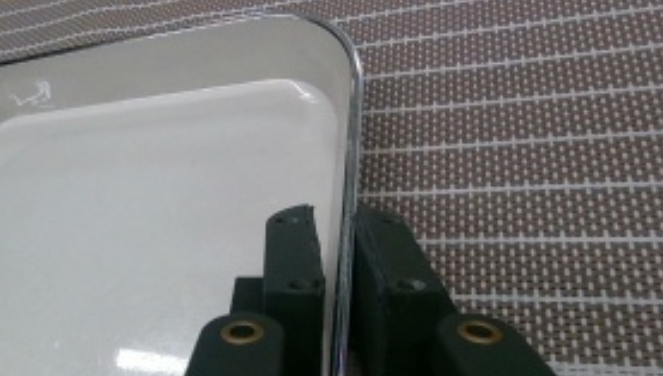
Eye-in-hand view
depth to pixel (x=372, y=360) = 7.6cm.
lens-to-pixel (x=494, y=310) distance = 10.4cm.
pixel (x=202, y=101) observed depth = 15.2cm.
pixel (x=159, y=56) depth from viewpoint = 14.8cm.
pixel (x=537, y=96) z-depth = 13.0cm.
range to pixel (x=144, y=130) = 15.4cm.
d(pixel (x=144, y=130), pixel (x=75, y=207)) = 3.0cm.
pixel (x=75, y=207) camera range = 14.2cm.
